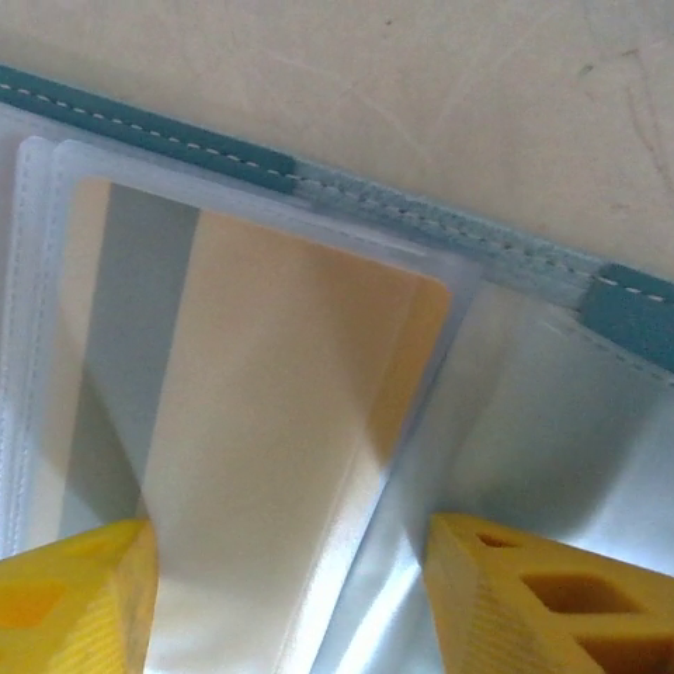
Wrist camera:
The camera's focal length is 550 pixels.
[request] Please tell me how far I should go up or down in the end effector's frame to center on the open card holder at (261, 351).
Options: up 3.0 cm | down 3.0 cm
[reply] up 3.0 cm
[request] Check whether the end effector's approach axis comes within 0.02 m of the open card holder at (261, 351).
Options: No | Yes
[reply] No
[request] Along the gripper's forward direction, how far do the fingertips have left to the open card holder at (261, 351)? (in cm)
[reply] 1.3 cm
